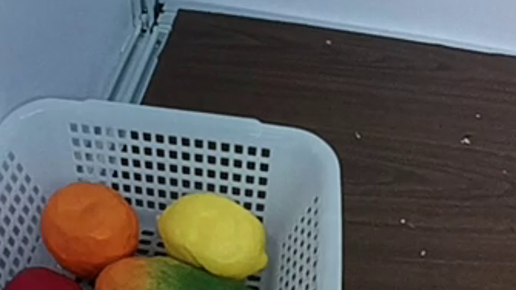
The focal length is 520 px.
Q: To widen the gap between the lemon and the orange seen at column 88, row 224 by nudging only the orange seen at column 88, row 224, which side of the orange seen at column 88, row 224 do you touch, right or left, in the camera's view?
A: right
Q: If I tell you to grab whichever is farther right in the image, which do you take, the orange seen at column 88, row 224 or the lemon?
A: the lemon
